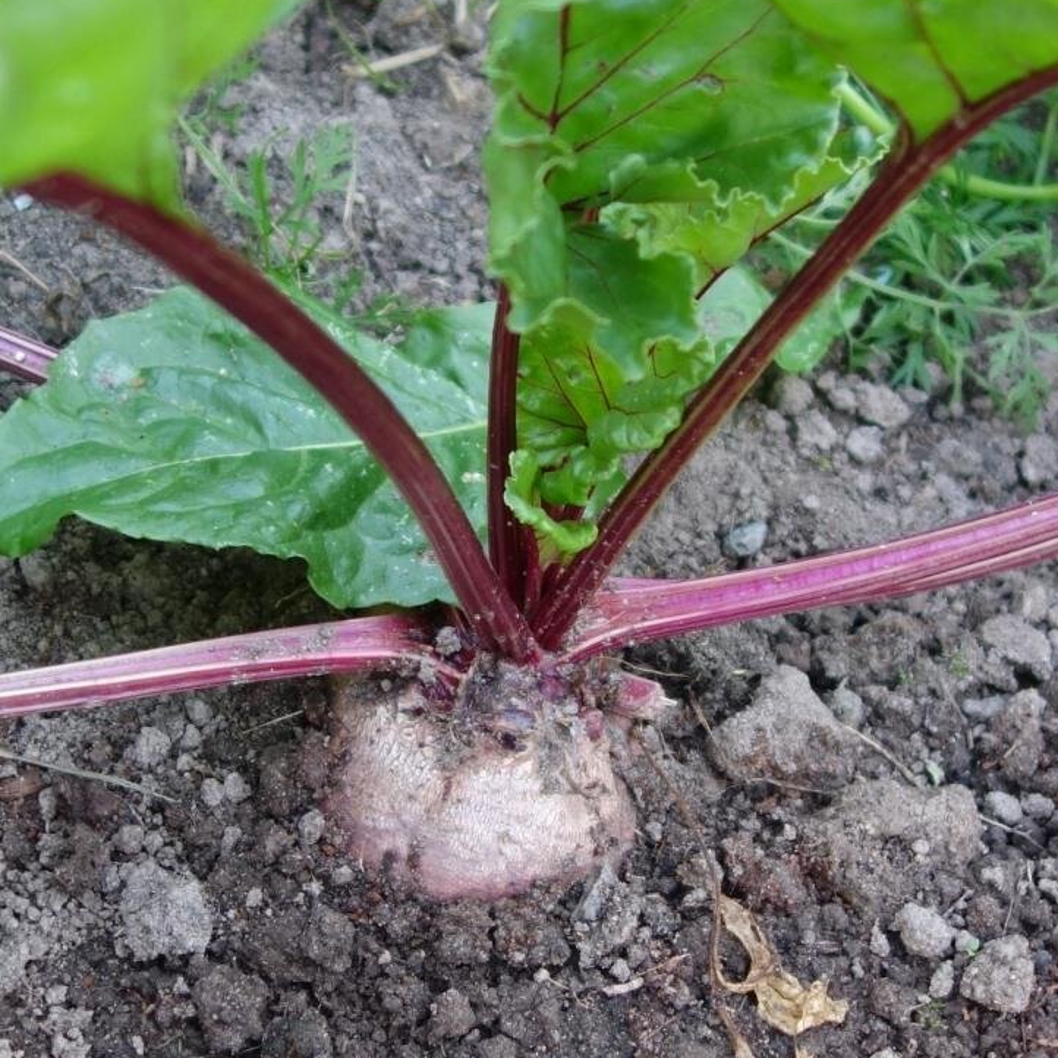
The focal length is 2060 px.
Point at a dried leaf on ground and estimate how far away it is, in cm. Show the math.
Position in the image: (775, 979)
Edges: (720, 899), (818, 1026)
Apparent span = √((818 − 720)² + (1026 − 899)²) = 160 px
True span ≈ 3.9 cm
Distance from the camera = focal length × true span / apparent span = 2060 × 3.9 / 160 = 50.2 cm
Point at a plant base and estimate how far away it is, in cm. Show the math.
Position in the image: (476, 790)
Edges: (336, 767), (632, 814)
Apparent span = √((632 − 336)² + (814 − 767)²) = 300 px
True span ≈ 7.3 cm
Distance from the camera = focal length × true span / apparent span = 2060 × 7.3 / 300 = 50.1 cm
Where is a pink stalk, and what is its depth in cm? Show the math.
Position in the image: (328, 384)
Edges: (69, 173), (535, 661)
Apparent span = √((535 − 69)² + (661 − 173)²) = 675 px
True span ≈ 13.0 cm
Distance from the camera = focal length × true span / apparent span = 2060 × 13.0 / 675 = 39.7 cm
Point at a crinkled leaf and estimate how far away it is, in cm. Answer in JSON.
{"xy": [236, 447], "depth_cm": 51.5}
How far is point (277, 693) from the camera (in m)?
0.53
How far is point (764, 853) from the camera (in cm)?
51.7
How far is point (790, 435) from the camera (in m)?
0.61
